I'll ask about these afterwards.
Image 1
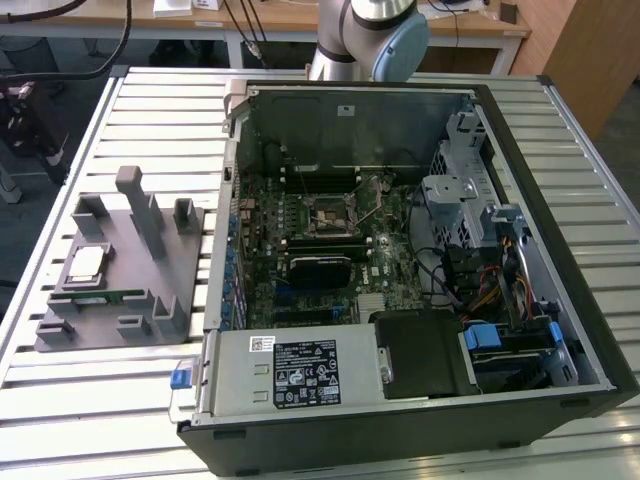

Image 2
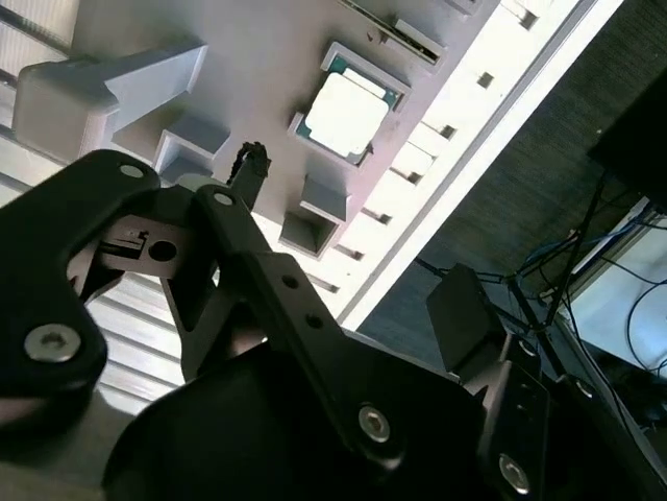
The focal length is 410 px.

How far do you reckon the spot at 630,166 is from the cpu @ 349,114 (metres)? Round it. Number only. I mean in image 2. 1.04
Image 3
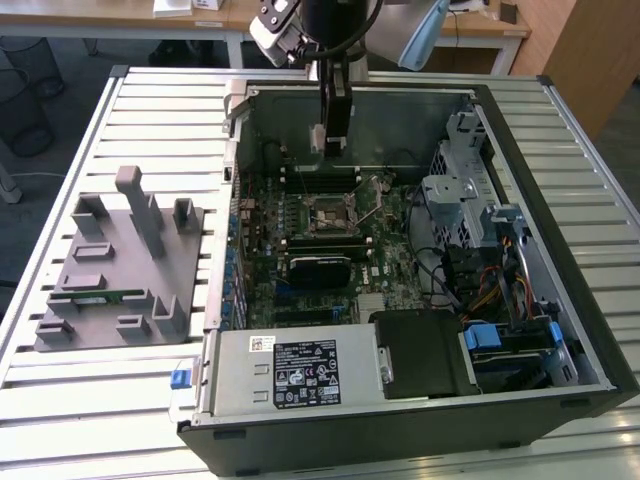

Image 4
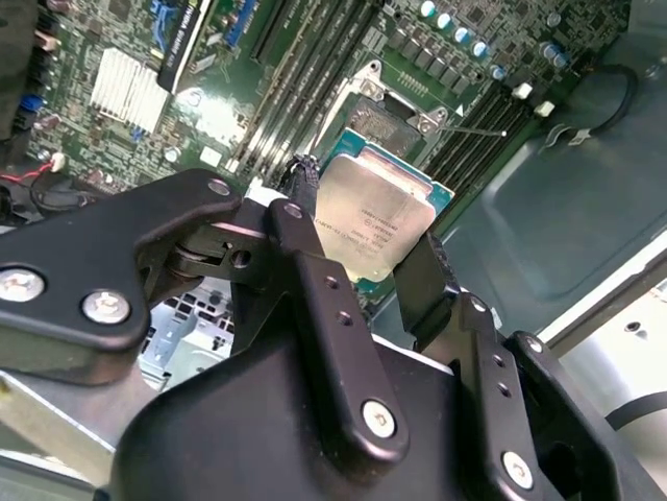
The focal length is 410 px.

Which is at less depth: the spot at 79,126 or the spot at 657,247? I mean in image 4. spot at 657,247
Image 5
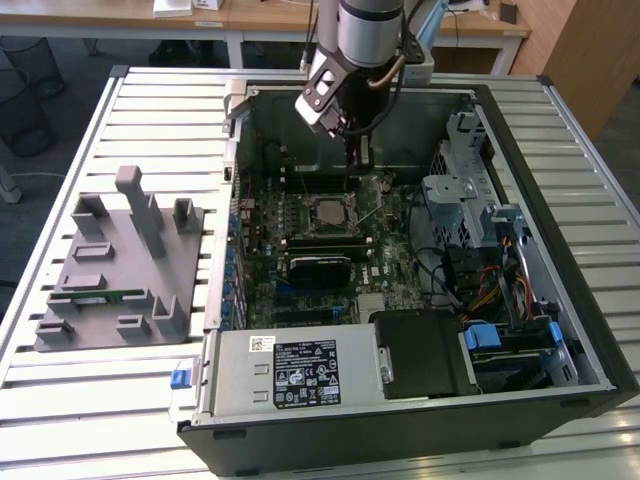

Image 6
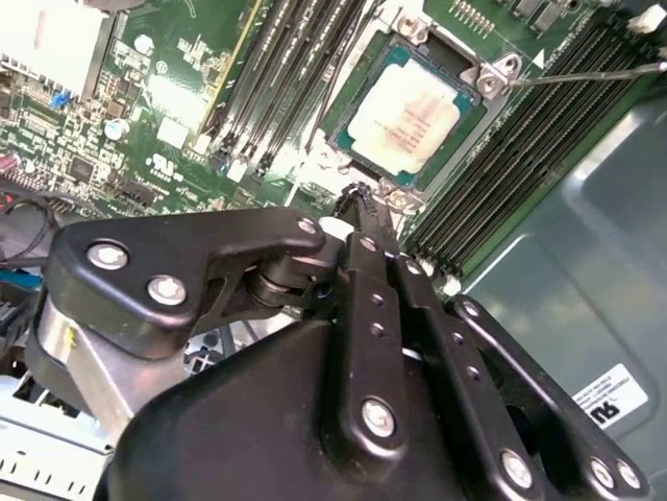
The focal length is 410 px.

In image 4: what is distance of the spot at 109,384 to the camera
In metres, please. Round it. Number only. 0.06
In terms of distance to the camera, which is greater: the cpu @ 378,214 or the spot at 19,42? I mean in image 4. spot at 19,42
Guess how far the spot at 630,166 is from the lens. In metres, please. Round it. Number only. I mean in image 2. 1.00
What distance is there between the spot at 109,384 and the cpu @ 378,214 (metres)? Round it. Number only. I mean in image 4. 0.10
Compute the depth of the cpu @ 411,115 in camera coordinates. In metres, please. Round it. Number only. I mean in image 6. 0.20
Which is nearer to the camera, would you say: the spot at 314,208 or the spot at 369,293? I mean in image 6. spot at 369,293
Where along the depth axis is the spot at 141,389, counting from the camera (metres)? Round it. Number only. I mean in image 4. 0.07
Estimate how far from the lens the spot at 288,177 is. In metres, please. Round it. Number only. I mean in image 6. 0.22
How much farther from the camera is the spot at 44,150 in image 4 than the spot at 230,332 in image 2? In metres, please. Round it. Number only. 0.21
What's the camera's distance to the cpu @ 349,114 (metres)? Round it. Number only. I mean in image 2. 0.26
